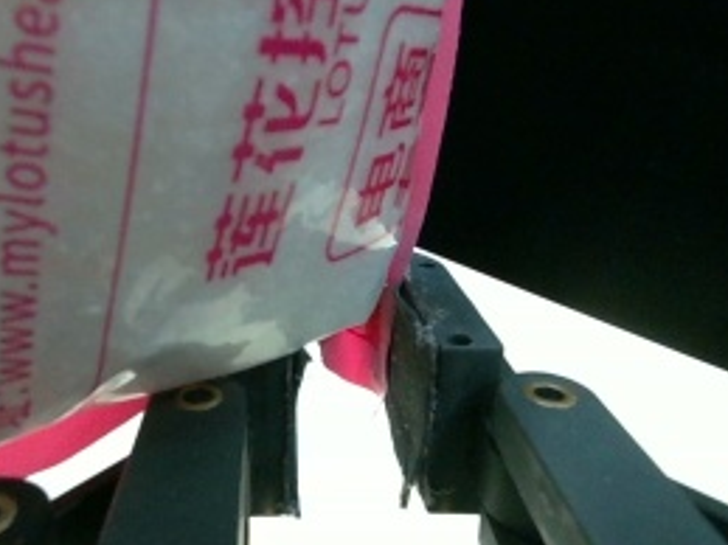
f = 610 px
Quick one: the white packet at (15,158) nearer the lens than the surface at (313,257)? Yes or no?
Yes

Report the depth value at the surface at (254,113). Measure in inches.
2.3

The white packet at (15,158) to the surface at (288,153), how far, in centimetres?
2.7

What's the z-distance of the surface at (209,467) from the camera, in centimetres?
5.9

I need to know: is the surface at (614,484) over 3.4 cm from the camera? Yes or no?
Yes

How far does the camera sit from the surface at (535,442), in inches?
2.6

